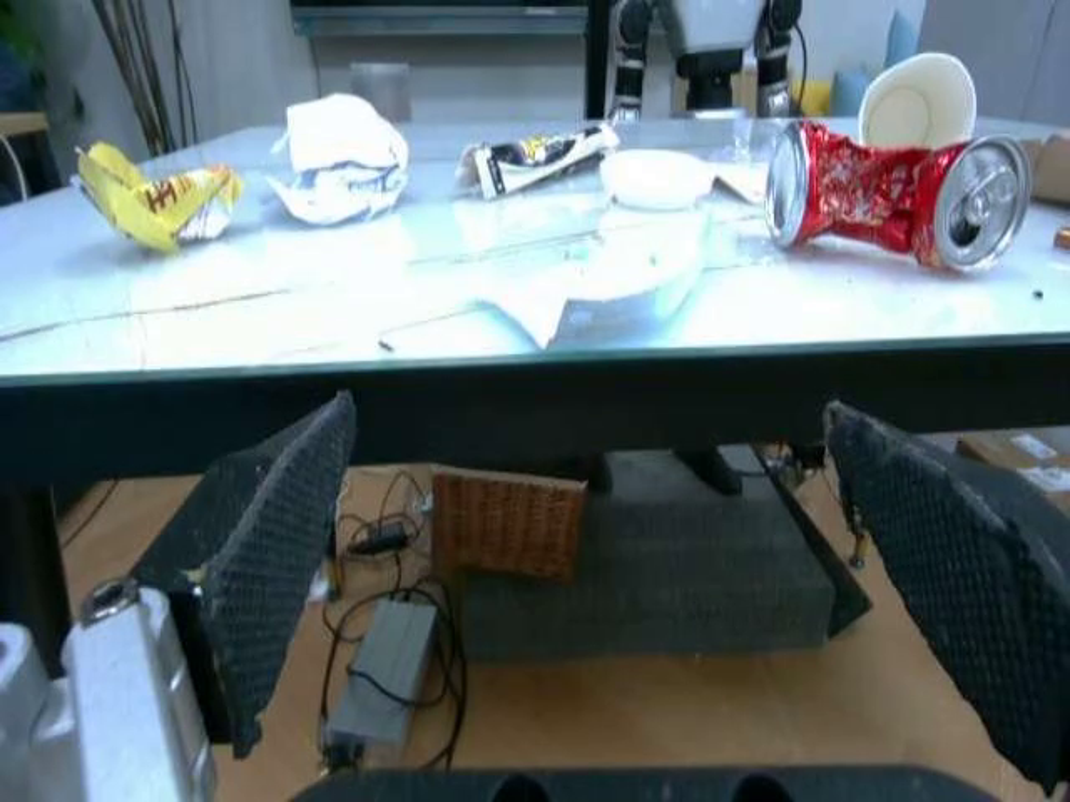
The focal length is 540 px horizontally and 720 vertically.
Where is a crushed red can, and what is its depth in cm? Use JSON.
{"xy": [948, 208], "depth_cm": 29.4}
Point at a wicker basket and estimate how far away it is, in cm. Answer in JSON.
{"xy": [499, 522], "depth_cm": 108.6}
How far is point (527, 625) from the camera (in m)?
1.103
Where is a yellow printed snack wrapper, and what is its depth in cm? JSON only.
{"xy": [184, 208], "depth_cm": 34.9}
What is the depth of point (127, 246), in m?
0.364
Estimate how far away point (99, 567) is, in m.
1.315
